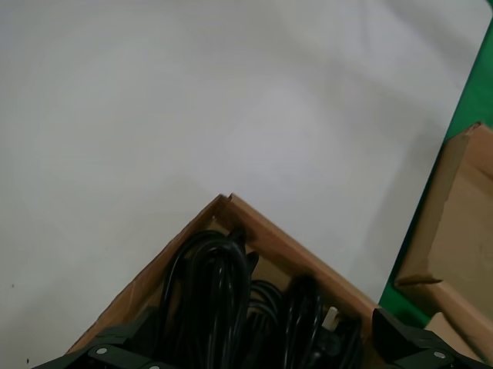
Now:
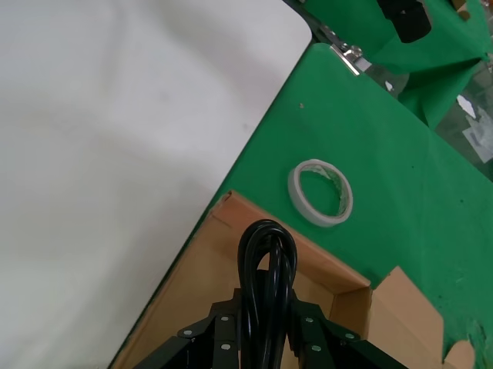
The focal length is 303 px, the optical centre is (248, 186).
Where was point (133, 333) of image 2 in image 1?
[420, 207]
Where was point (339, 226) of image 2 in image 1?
out of view
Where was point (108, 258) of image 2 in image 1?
[395, 161]
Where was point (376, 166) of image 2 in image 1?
out of view
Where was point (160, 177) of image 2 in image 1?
[411, 114]
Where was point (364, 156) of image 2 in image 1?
out of view
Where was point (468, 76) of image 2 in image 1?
out of view
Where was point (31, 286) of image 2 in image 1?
[361, 168]
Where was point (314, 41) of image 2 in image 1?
out of view
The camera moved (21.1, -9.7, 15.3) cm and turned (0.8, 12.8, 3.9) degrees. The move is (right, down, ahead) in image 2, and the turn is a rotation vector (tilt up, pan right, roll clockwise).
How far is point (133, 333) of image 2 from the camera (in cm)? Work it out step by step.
In image 1: (420, 207)
Lens distortion: small
Without the rotation = (420, 207) rotated by (-0.8, -12.8, -3.9) degrees = (341, 201)
Shift in x = 341 − 133 = 208 px
Pixels from centre = 341 − 248 = 93 px
Depth = (focal length × move right − pixels from centre × move ahead) / shift = (303 × 21.1 − 93 × 15.3) / 208 = (6393.3 − 1422.9) / 208 = 4970.4 / 208 = 23.9 cm
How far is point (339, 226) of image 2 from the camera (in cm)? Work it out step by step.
In image 1: out of view, so can't triangulate
Estimated depth ≈ 39.0 cm
